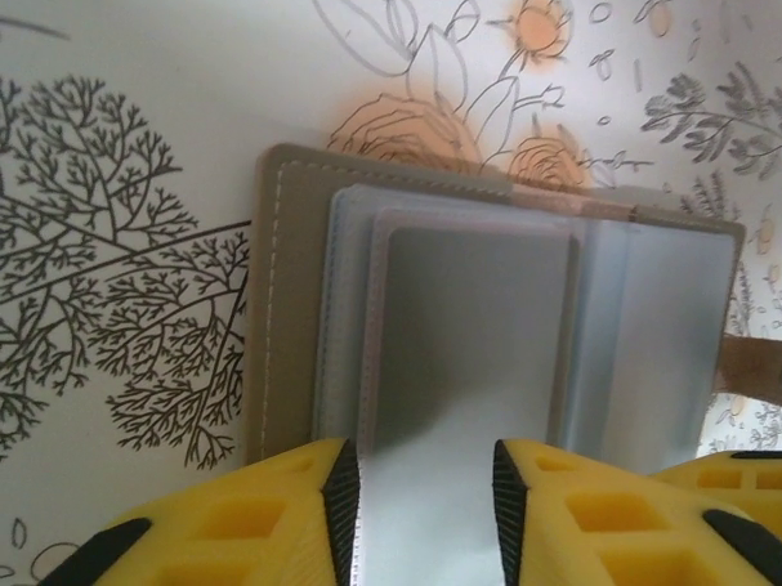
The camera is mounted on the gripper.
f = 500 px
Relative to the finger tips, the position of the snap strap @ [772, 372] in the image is higher.
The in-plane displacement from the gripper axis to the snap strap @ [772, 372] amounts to 12 centimeters to the right and 3 centimeters down.
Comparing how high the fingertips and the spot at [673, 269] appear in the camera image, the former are lower.
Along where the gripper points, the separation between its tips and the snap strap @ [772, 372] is 7 centimeters.
